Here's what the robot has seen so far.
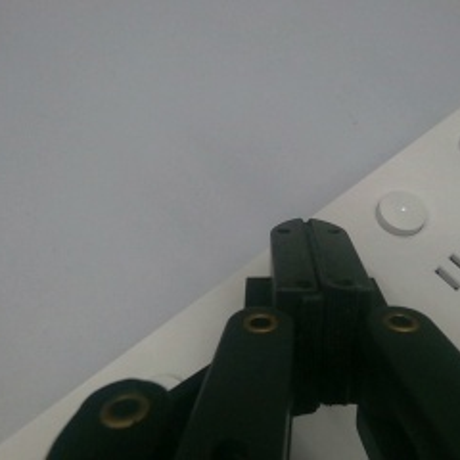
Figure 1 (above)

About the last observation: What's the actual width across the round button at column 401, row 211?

1.5 centimeters

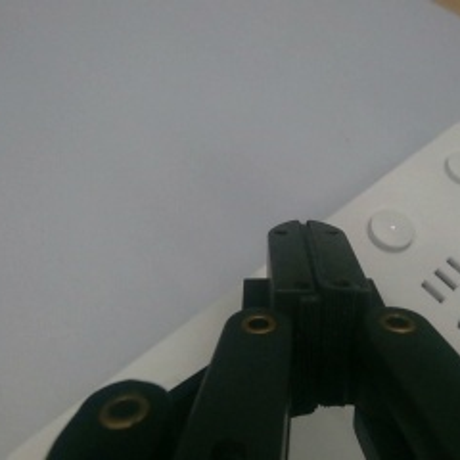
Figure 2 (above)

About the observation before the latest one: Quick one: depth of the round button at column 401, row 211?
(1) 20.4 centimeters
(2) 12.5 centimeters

2

